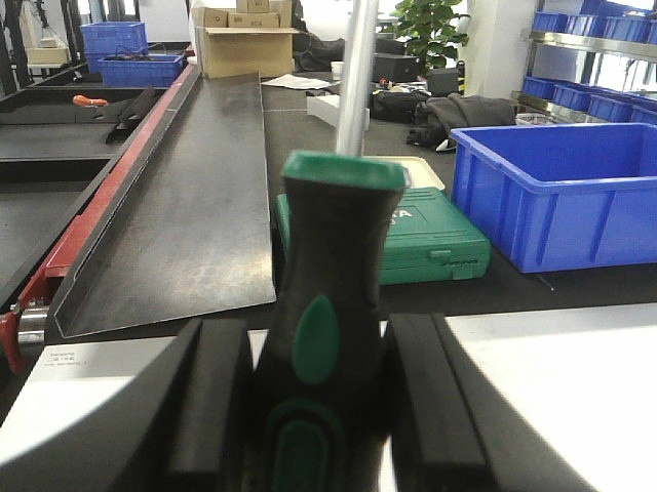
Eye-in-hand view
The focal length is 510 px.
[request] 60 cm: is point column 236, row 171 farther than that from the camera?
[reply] Yes
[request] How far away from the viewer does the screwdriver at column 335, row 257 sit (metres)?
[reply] Roughly 0.099 m from the viewpoint.
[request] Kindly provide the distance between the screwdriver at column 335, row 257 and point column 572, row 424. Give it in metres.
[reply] roughly 0.660 m
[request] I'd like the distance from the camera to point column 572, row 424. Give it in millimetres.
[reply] It's 630 mm away.
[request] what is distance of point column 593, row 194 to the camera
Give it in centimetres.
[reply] 81.5 cm, roughly.
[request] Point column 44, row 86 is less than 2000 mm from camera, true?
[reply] No
